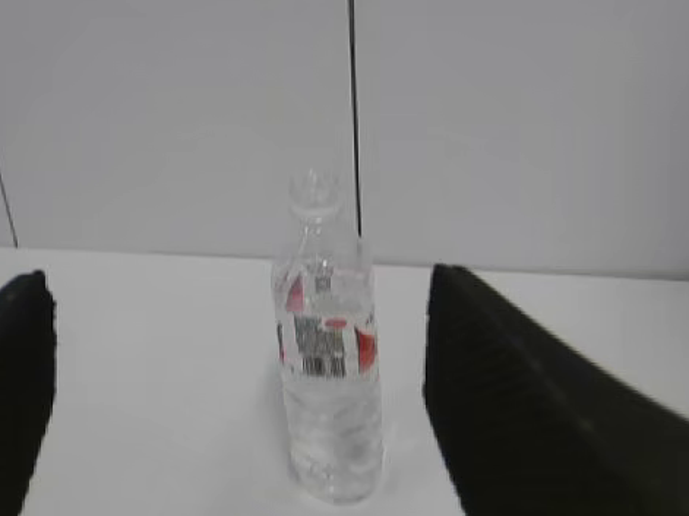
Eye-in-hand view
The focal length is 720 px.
> Determine, in the wrist camera frame, whether the TCP must shift up or down to point straight at the bottle.
Down
> Relative to my fingertips, how far to the side is the bottle? Roughly is fine. Say it as you would aloud.
Fifty-three millimetres right
